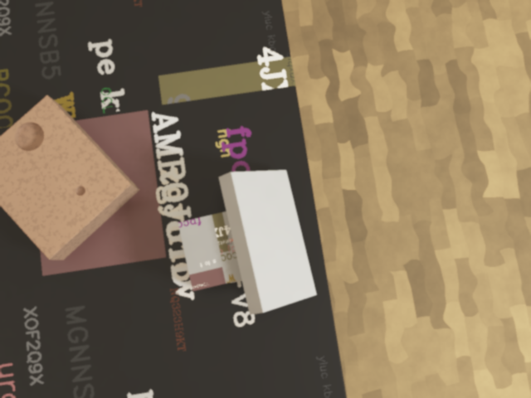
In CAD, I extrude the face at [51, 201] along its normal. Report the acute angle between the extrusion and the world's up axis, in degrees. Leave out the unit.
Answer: 0
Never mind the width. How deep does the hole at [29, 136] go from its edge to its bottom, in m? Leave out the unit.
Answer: 0.008
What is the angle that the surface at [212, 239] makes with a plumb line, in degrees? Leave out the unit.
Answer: 90
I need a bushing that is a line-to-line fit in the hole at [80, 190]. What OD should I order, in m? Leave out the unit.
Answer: 0.010
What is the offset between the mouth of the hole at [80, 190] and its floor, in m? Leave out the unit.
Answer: 0.004
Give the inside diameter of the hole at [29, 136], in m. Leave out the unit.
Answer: 0.029
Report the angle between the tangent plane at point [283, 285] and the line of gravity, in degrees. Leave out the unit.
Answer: 44
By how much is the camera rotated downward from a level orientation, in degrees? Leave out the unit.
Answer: 83
